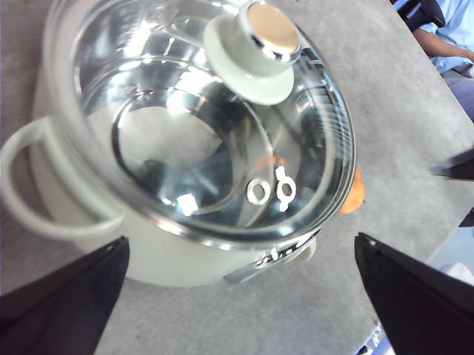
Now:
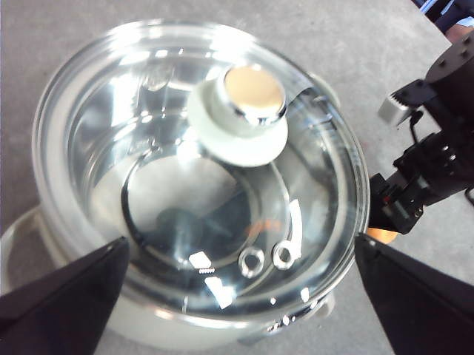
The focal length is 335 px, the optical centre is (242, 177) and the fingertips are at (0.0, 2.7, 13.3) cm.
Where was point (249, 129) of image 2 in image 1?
[264, 64]
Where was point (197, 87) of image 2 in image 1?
[214, 21]
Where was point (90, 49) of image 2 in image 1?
out of view
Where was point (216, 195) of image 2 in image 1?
[202, 147]
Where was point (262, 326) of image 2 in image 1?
[252, 260]
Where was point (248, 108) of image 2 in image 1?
[267, 42]
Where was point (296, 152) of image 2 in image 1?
[281, 116]
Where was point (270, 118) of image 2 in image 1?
[285, 58]
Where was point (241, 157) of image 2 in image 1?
[251, 92]
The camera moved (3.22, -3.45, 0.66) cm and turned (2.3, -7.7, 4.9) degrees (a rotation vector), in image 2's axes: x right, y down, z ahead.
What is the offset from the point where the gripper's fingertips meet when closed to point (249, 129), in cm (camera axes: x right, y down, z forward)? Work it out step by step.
In image 1: (264, 64)
Lens distortion: small
With the camera's turn undone = (264, 64) rotated by (-2.3, 7.7, -4.9) degrees = (300, 74)
Parallax in y = 74 - 129 = -55 px
Pixels from centre = 74 - 177 = -103 px
Depth = (focal length * move down - pixels from centre * move ahead) / parallax = (335 * (-3.45) - (-103) * 0.66) / (-55) = (-1155.75 - (-67.98)) / (-55) = -1087.77 / (-55) = 19.8 cm
Right of the camera = (x - centre x) * depth / focal length = (249 - 242) * 19.8 / 335 = 0.4 cm
Down from the camera = (y - centre y) * depth / focal length = (129 - 177) * 19.8 / 335 = -2.8 cm
From the fingertips = (right, down, depth) - fingertips = (0.4, -2.8, 19.8) - (0.0, 2.7, 13.3) = (0.4, -5.5, 6.5) cm
Between the fingers? no
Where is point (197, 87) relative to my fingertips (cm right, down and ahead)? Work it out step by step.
In image 1: (214, 21)
Lens distortion: small
With the camera's turn undone = (214, 21) rotated by (-2.3, 7.7, -4.9) degrees = (247, 39)
Parallax in x = 247 - 197 = 50 px
Pixels from centre = 247 - 242 = 5 px
Depth = (focal length * move right - pixels from centre * move ahead) / parallax = (335 * 3.22 - 5 * 0.66) / 50 = (1078.7 - 3.3) / 50 = 1075.4 / 50 = 21.5 cm
Right of the camera = (x - centre x) * depth / focal length = (197 - 242) * 21.5 / 335 = -2.9 cm
Down from the camera = (y - centre y) * depth / focal length = (87 - 177) * 21.5 / 335 = -5.8 cm
From the fingertips = (right, down, depth) - fingertips = (-2.9, -5.8, 21.5) - (0.0, 2.7, 13.3) = (-2.9, -8.5, 8.2) cm
Between the fingers? no
